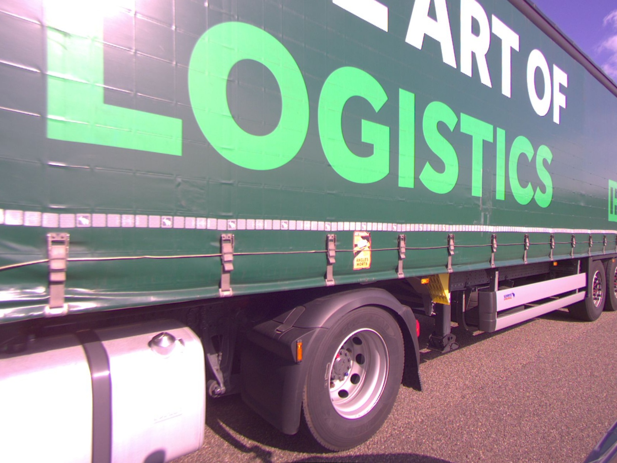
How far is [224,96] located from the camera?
1932mm

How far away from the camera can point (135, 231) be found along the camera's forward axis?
1675 mm

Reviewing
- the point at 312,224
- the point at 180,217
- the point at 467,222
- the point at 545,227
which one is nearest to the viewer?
the point at 180,217

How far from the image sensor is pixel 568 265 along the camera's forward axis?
5.96m

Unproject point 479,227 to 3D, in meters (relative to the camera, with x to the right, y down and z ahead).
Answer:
(1.56, -0.03, 3.45)

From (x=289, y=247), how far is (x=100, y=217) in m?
0.95

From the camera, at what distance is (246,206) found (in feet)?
6.66

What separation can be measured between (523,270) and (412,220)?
3628mm

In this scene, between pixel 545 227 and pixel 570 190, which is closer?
pixel 545 227

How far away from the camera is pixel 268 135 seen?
2.11 m

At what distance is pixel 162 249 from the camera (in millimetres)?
1747

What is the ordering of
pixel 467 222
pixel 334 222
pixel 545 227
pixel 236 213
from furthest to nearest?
pixel 545 227, pixel 467 222, pixel 334 222, pixel 236 213

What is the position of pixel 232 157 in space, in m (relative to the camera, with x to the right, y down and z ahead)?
(-0.39, -0.36, 1.98)

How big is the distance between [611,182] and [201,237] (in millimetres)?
7119

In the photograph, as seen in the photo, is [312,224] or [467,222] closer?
[312,224]

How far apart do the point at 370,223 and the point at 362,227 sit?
0.08 m

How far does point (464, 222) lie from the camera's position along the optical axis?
3256mm

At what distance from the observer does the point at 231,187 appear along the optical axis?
1988 mm

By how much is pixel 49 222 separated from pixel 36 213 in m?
0.05

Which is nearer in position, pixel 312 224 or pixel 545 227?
pixel 312 224

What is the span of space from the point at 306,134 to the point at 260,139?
1.01 ft

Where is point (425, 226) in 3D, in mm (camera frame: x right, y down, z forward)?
(875, -39, 2844)

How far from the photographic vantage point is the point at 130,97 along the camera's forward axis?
5.43 ft
